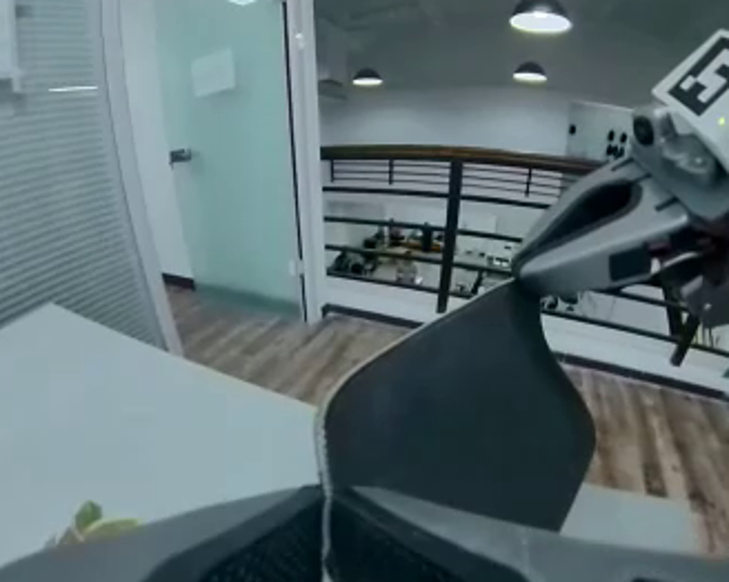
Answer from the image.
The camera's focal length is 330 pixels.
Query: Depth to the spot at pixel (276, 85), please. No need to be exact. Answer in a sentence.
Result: I'd say 5 feet.
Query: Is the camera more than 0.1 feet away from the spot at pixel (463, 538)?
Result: Yes
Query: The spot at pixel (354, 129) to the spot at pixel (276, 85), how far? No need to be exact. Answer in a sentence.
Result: It's about 17 feet.
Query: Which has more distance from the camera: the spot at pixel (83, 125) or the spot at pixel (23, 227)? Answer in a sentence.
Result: The spot at pixel (83, 125) lies farther out.
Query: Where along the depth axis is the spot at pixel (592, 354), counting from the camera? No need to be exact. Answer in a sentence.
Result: I'd say 5 feet.
